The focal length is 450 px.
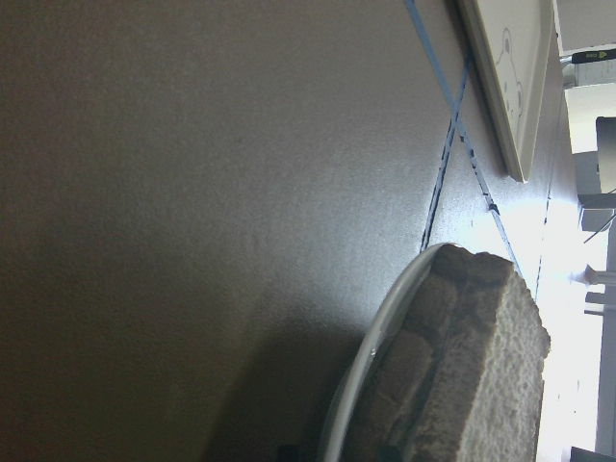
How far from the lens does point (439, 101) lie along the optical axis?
27.6 centimetres

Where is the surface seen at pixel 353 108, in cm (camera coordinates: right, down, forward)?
(2.0, -5.4, 19.3)

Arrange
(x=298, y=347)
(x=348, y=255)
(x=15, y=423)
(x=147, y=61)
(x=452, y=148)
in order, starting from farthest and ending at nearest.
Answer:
(x=452, y=148) > (x=348, y=255) > (x=298, y=347) > (x=147, y=61) > (x=15, y=423)

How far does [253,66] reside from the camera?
0.14 m

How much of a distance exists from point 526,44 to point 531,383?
39.6 cm

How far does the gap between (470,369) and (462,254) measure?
0.04m

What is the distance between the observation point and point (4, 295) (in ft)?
0.29

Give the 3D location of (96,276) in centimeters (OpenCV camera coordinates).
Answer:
(-4.9, 1.0, 10.3)

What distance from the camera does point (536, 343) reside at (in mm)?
212

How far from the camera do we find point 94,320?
103 millimetres

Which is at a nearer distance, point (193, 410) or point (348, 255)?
point (193, 410)

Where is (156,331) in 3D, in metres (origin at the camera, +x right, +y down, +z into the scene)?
(-0.040, 0.026, 0.117)

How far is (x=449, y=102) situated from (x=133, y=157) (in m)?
0.24

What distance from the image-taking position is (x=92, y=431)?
0.10 m

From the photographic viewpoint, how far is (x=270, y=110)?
150mm

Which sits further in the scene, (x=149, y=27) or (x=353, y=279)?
(x=353, y=279)

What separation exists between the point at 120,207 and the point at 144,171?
0.01 meters

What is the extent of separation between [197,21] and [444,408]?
14.5 cm

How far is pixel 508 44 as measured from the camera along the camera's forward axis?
0.41 m

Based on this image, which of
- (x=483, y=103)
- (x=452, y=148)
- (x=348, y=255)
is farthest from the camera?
(x=483, y=103)

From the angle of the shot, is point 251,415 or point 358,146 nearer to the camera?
point 251,415

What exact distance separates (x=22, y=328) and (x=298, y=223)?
0.10 meters

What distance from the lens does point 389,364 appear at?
17.1 cm
